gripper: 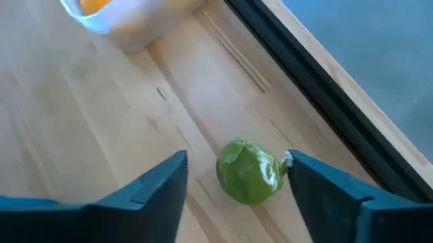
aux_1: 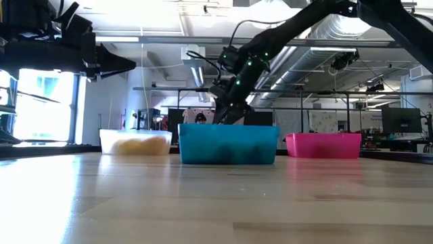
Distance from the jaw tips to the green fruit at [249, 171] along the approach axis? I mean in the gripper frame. 3.1cm.
